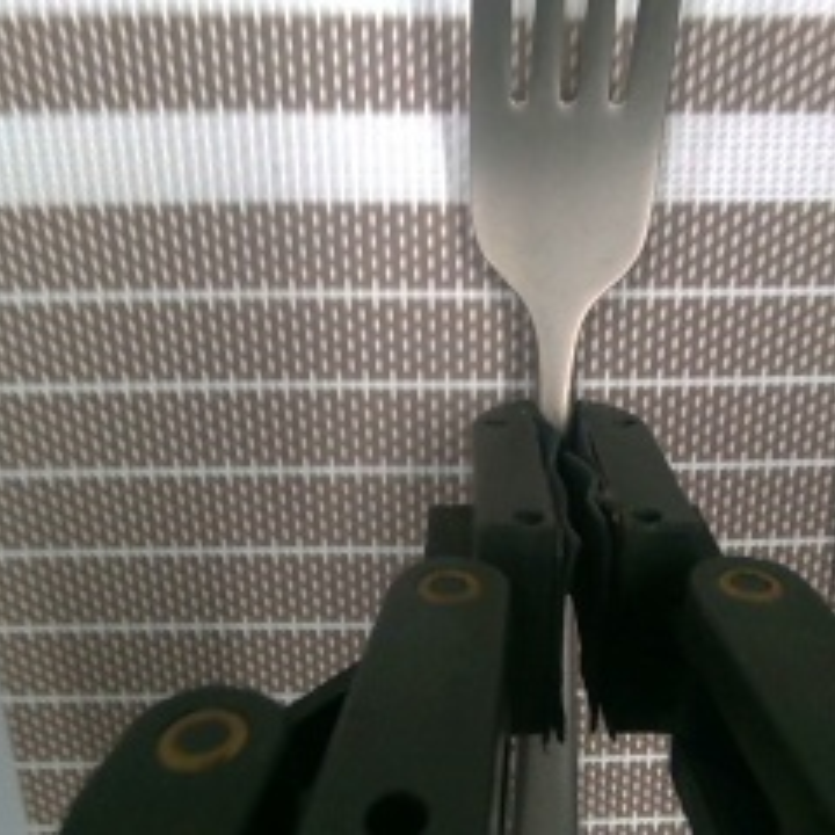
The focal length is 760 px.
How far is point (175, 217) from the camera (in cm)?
10.1
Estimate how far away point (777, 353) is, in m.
0.108
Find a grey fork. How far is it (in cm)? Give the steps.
Location: (565, 154)
Opposite edges: (474, 213), (648, 213)
Apparent span = 648 - 474 = 174 px
Real span ~ 2.2 cm
Distance = focal length * real span / apparent span = 760 * 2.2 / 174 = 9.6 cm
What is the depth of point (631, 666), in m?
0.077
